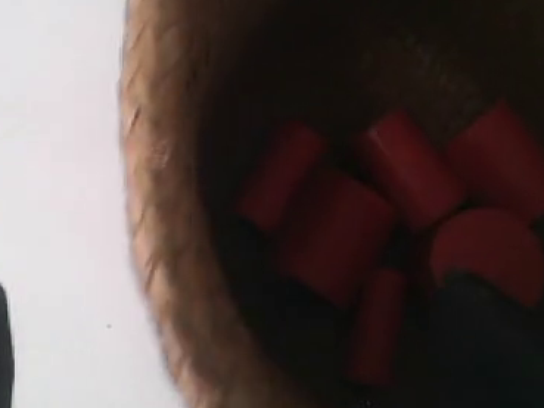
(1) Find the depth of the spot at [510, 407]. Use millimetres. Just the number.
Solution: 101
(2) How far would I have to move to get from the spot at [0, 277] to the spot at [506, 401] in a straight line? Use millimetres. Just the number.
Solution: 331
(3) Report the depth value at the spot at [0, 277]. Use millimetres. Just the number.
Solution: 383
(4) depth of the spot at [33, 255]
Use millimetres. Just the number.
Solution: 386
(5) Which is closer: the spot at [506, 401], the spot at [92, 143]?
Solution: spot at [506, 401]
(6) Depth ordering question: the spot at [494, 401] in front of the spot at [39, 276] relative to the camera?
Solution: yes
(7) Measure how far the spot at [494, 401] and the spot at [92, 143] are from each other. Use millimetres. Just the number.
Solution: 324
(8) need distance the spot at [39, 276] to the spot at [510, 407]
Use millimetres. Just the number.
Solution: 324
